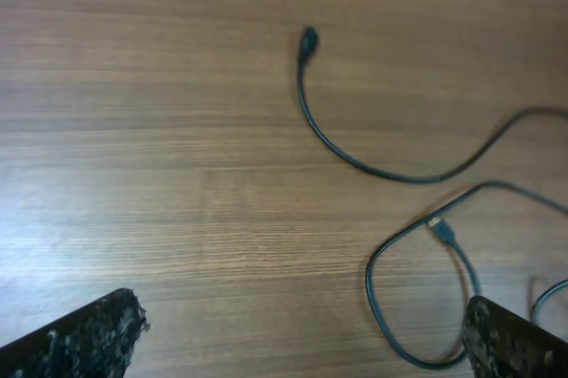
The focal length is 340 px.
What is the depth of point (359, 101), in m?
0.390
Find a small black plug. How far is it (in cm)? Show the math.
Location: (310, 37)
Edge pixels: (306, 62), (311, 26)
Span in the image = √((311 − 306)² + (62 − 26)²) = 36 px
Actual span ≈ 4.0 cm
Distance from the camera = focal length × actual span ÷ span in the image = 340 × 4.0 ÷ 36 = 37.8 cm
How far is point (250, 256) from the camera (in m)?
0.311
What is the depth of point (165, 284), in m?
0.289
